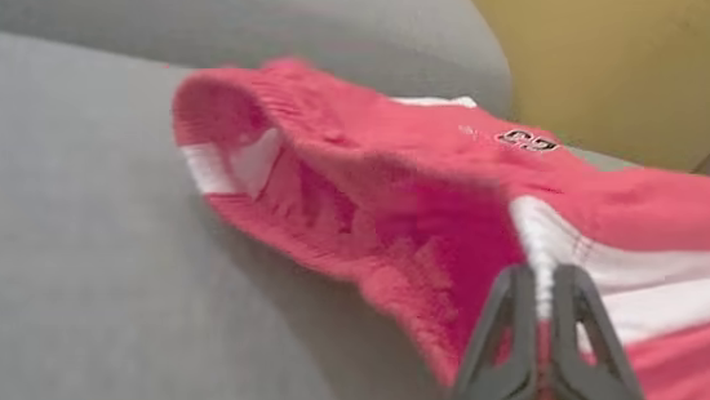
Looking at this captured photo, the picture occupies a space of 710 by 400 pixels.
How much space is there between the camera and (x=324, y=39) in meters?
0.539

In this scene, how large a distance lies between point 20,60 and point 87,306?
124 millimetres

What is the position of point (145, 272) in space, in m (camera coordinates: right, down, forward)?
(-0.060, 0.022, 0.211)

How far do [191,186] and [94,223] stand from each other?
0.040 meters

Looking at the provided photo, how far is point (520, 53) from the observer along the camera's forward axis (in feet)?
2.452

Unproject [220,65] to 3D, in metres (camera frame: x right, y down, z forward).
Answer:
(-0.093, -0.098, 0.507)

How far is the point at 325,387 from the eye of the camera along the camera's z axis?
0.669 feet

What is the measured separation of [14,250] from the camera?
201 millimetres

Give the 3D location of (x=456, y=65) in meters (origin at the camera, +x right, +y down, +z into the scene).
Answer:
(0.098, -0.133, 0.621)

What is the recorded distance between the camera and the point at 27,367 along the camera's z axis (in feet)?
0.577

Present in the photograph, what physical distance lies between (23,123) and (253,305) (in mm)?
99

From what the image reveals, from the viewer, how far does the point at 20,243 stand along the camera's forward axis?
203mm

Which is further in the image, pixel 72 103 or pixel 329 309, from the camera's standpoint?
pixel 72 103

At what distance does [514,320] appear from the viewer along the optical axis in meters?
0.088

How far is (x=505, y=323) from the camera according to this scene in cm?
8.9

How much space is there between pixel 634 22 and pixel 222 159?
0.548m

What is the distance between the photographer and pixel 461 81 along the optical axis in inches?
24.79

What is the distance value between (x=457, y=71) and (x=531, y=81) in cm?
15.3

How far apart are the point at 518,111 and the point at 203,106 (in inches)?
22.42
